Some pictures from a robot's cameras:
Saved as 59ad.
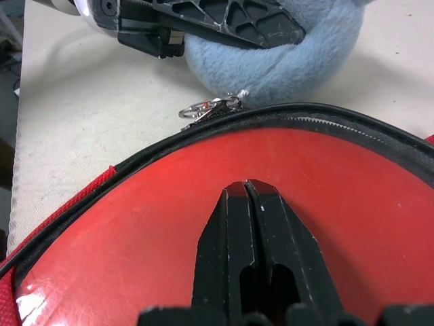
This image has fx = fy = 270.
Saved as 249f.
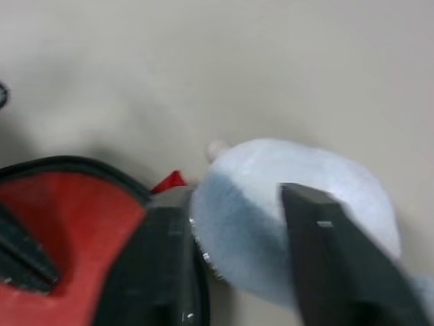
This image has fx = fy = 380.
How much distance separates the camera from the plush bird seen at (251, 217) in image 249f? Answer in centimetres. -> Maybe 11.9 cm.
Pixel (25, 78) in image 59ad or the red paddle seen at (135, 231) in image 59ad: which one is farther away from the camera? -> Pixel (25, 78) in image 59ad is farther.
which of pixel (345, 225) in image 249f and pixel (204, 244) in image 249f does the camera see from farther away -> That would be pixel (204, 244) in image 249f.
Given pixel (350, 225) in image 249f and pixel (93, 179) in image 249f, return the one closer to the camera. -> Pixel (350, 225) in image 249f is in front.
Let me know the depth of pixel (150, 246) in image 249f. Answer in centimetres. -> The camera is 7.0 cm from pixel (150, 246) in image 249f.
